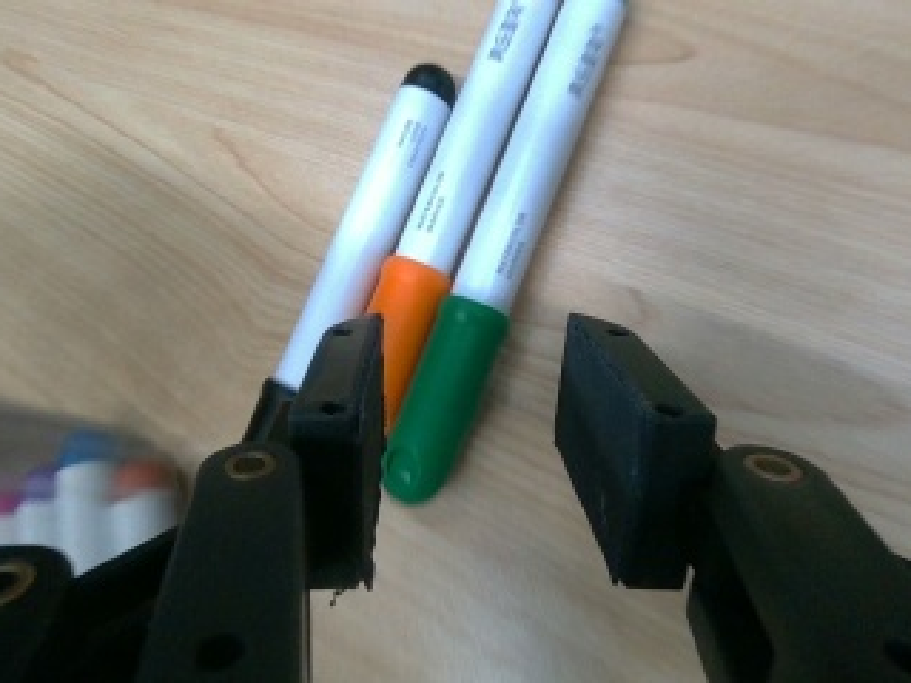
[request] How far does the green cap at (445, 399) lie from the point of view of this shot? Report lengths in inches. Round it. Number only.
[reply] 5
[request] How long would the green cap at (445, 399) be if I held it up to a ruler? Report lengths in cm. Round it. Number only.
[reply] 5
